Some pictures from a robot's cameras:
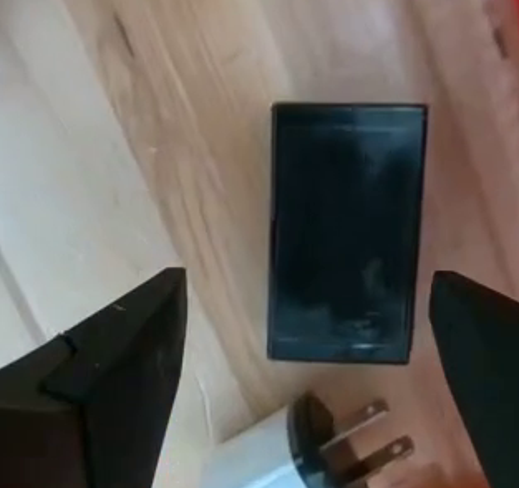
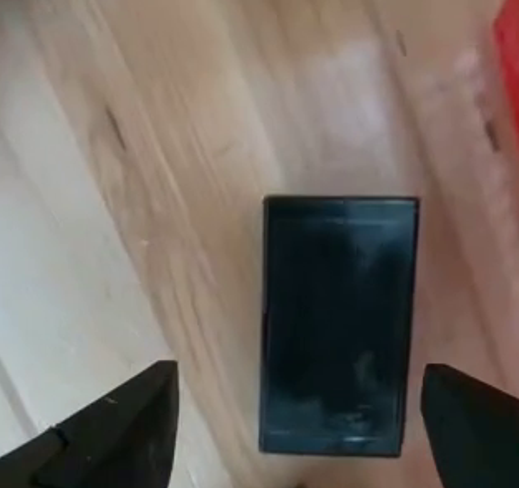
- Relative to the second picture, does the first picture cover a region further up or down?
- Down.
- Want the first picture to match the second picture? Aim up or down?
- Up.
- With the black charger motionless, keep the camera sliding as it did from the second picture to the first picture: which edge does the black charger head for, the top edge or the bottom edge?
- The top edge.
